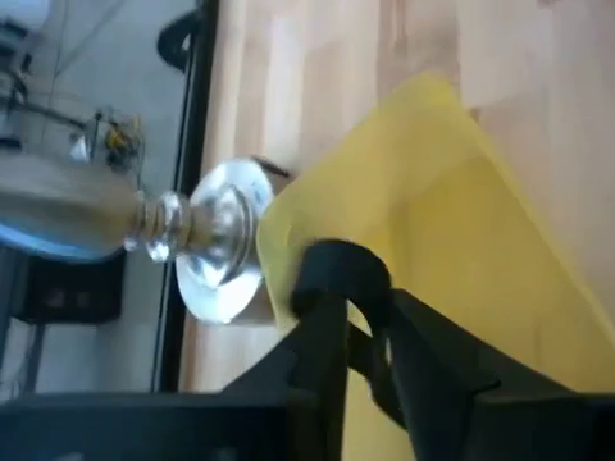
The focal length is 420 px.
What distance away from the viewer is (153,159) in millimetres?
2515

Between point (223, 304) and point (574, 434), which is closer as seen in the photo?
point (574, 434)

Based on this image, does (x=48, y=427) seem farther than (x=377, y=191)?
No

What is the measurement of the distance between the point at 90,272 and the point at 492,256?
8.672 ft

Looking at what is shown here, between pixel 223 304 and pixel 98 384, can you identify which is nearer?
pixel 223 304

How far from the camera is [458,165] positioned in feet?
0.691

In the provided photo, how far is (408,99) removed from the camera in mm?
181

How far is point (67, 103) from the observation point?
3.819m

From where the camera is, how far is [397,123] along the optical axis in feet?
0.634

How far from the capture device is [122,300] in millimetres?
2497

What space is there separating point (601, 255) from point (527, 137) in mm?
67

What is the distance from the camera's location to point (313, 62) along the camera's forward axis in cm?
33.1

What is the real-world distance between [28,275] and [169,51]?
226.9 cm

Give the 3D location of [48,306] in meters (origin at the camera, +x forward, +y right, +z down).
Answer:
(2.292, -1.393, 0.411)

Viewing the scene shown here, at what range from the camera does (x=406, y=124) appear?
19.5 cm

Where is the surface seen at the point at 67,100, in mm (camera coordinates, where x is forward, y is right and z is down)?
(3846, -2160, -1173)

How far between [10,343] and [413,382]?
3343 millimetres
